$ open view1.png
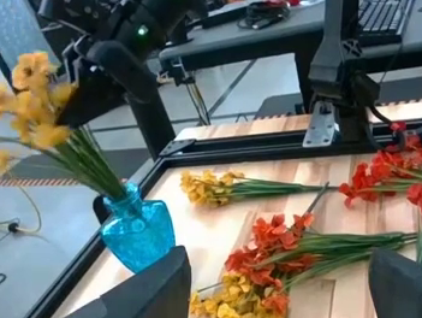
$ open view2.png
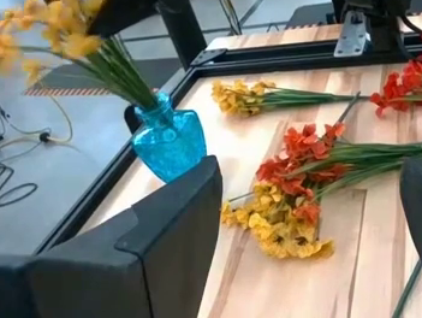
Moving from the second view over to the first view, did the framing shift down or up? up
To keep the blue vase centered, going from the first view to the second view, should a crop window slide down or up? up
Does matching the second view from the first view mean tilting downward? yes
